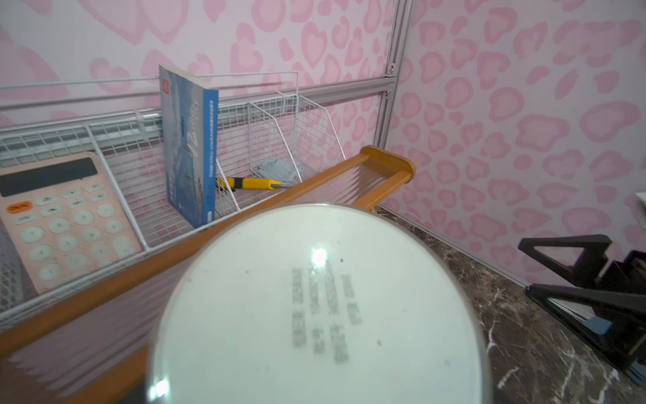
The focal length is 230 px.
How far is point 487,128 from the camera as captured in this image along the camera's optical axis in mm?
578

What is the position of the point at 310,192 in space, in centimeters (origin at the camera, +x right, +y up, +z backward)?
(-0.8, 1.2, -32.8)

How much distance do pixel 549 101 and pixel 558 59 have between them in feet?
0.244

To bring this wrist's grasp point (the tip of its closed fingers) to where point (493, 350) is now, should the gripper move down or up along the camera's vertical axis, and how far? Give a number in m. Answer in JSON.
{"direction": "down", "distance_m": 0.225}

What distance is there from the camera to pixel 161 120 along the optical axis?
30.2 centimetres

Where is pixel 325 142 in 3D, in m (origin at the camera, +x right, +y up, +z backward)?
(0.025, 0.144, -0.592)

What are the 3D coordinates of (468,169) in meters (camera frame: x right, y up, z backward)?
(0.436, 0.086, -0.645)

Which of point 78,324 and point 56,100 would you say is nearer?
point 78,324

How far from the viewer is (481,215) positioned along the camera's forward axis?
0.663 metres

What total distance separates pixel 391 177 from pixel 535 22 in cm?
45.7

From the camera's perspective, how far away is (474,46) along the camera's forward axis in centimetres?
53.5

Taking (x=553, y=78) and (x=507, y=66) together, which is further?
(x=507, y=66)

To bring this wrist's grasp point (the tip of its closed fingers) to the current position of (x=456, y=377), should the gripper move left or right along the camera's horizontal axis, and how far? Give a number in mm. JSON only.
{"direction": "right", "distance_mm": 34}

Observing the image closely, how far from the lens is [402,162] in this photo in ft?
1.240

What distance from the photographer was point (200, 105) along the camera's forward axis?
23.3cm

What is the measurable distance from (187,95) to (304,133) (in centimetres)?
30.9

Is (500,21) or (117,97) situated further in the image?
(500,21)

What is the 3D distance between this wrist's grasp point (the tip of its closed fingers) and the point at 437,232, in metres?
0.805

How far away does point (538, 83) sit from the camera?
485mm

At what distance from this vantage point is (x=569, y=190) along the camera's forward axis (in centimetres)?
51.2

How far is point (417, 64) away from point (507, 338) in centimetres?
65.5

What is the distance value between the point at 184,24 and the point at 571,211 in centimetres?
84.5

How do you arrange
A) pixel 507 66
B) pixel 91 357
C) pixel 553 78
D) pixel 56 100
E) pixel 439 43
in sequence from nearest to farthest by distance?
1. pixel 91 357
2. pixel 56 100
3. pixel 553 78
4. pixel 507 66
5. pixel 439 43

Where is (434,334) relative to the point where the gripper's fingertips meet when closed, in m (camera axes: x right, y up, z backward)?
(0.031, 0.017, 0.036)

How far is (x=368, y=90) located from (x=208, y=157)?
0.496 metres

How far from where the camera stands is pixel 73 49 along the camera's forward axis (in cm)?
26.0

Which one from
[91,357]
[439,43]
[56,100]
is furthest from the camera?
[439,43]
